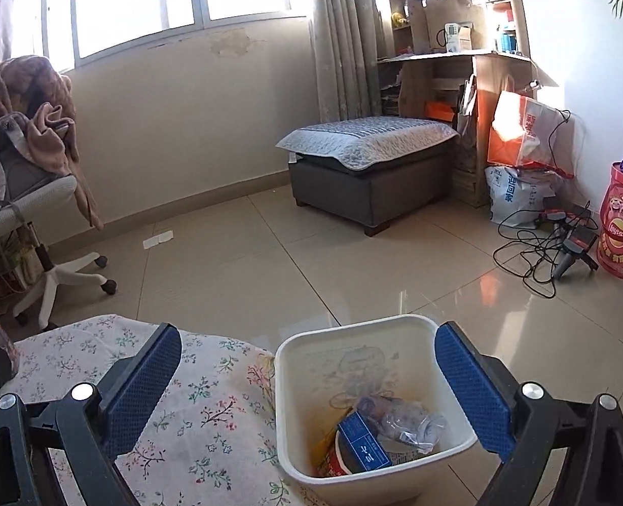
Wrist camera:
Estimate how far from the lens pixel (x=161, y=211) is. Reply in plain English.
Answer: Approximately 167.4 centimetres.
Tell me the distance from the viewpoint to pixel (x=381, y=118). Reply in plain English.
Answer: 136.4 centimetres or so.
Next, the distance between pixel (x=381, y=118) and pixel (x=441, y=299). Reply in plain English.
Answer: I'd say 95.0 centimetres.
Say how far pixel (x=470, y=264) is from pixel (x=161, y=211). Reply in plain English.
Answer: My estimate is 160.6 centimetres.
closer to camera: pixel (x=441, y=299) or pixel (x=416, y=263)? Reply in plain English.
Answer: The nearer one is pixel (x=441, y=299).
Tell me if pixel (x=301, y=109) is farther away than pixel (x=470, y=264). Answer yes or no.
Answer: Yes
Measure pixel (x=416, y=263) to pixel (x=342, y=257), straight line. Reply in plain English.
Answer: approx 25.5 centimetres
